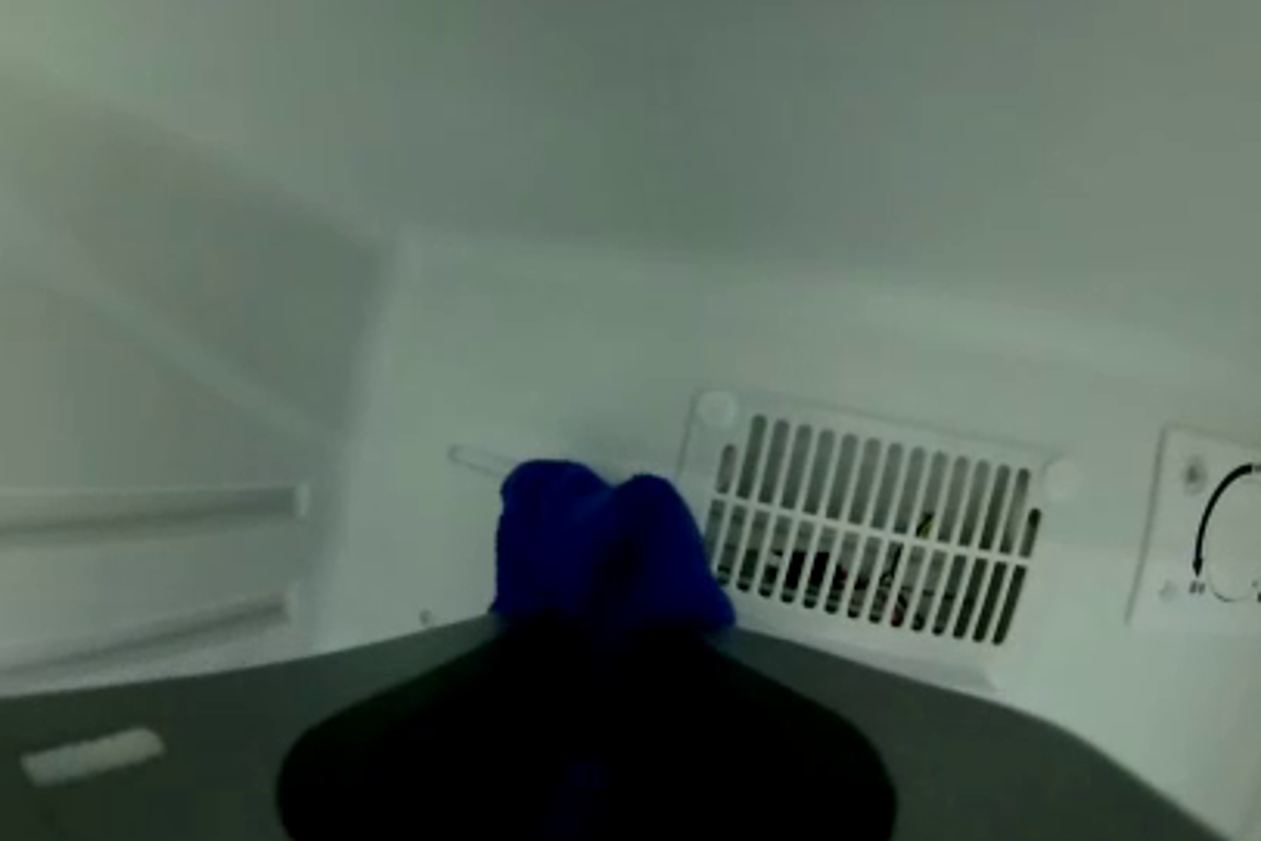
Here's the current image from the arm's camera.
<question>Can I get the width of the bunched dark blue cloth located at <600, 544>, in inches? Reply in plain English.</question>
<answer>The breadth of the bunched dark blue cloth located at <600, 544> is about 1.5 inches.</answer>
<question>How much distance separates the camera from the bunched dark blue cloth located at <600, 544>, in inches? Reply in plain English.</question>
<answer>The z-distance from the camera to the bunched dark blue cloth located at <600, 544> is 4.0 inches.</answer>
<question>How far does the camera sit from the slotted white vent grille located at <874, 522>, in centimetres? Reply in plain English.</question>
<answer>The slotted white vent grille located at <874, 522> is at a depth of 10.7 centimetres.</answer>
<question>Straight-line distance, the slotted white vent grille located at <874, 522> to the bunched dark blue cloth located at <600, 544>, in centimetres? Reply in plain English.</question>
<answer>The slotted white vent grille located at <874, 522> and the bunched dark blue cloth located at <600, 544> sit about 6.9 centimetres from each other.</answer>
